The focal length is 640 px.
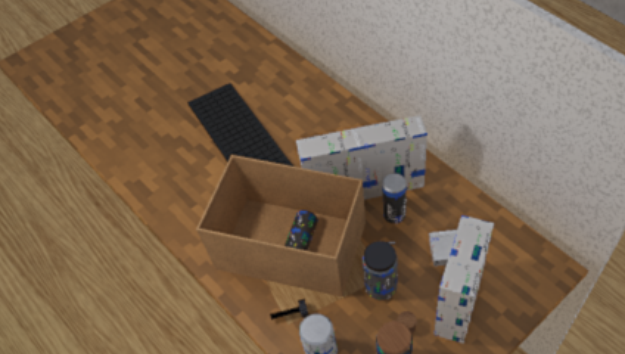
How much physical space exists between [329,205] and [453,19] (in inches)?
19.34

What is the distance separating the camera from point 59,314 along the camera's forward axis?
227.5cm

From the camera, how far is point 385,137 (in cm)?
139.4

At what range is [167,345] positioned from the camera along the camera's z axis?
2.158 meters

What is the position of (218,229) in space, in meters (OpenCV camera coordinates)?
(-0.205, 0.117, 1.443)

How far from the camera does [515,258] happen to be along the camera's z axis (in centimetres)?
140.3

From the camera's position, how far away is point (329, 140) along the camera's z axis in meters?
1.405

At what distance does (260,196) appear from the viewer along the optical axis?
155.0 centimetres

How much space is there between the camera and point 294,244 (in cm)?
142.7

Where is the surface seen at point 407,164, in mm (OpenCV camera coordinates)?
(219, -29, 1466)

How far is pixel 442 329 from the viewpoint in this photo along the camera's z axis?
1.281m

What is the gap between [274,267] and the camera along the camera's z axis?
4.516 ft

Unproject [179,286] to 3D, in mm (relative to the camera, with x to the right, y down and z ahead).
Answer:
(-465, 388, 2288)
